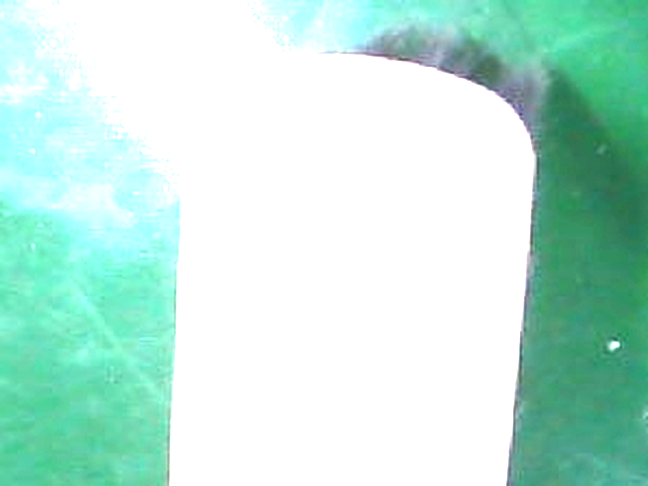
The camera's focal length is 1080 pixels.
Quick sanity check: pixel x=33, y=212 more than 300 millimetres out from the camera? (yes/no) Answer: No
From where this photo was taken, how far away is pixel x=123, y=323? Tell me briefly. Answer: Approximately 182 millimetres.
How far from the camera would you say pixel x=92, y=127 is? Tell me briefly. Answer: Estimated at 178 millimetres.
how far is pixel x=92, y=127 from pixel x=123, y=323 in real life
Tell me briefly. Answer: Approximately 33 millimetres.
